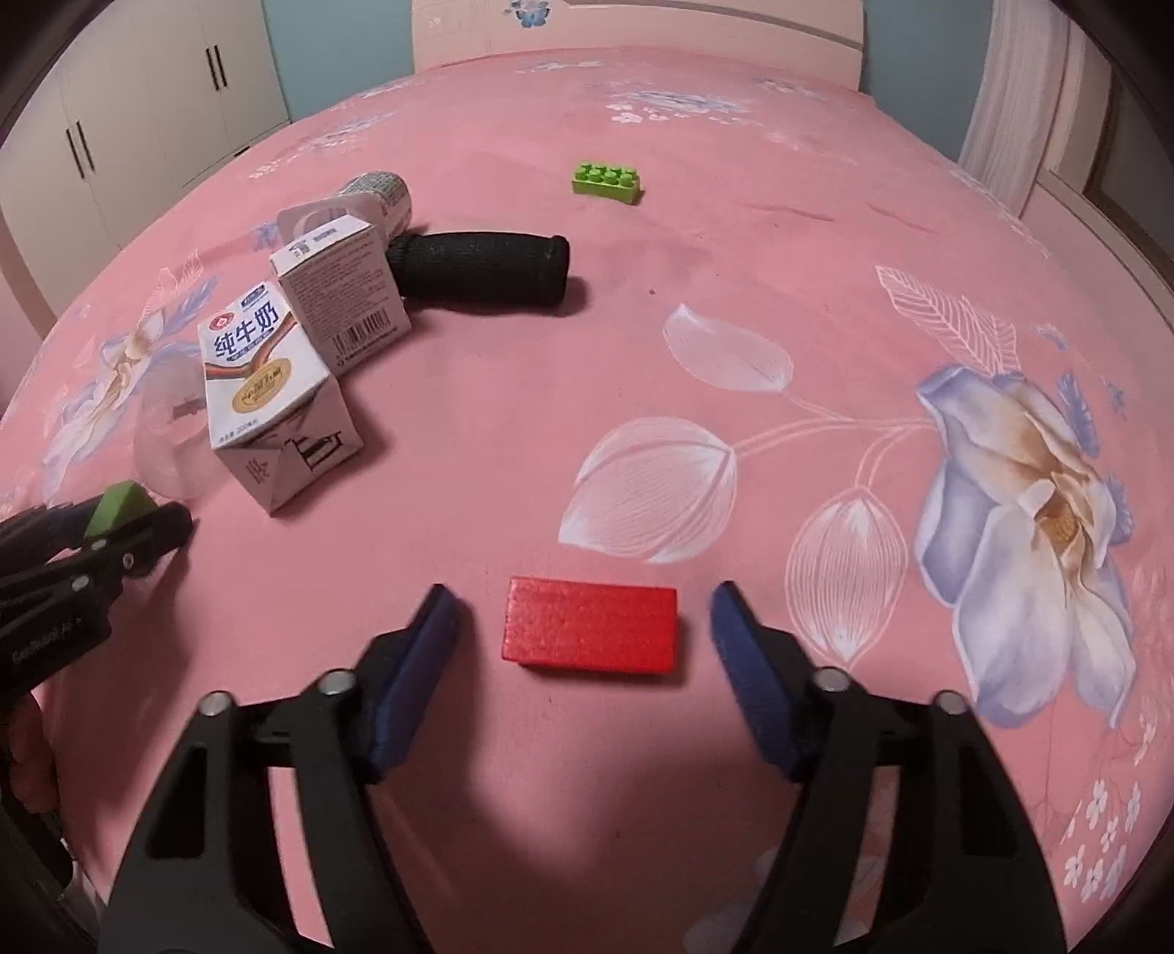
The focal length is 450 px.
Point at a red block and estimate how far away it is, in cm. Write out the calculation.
Position in the image: (591, 635)
Edges: (505, 621), (677, 634)
Size in pixels = sqrt((677 - 505)^2 + (634 - 621)^2) = 172 px
True size ≈ 3.9 cm
Depth = focal length * true size / size in pixels = 450 * 3.9 / 172 = 10.2 cm
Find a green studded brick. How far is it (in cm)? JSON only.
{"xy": [608, 180], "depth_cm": 24.9}
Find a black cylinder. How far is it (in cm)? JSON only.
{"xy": [483, 267], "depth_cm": 17.6}
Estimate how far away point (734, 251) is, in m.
0.211
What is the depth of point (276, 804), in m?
0.074
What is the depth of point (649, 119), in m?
0.389
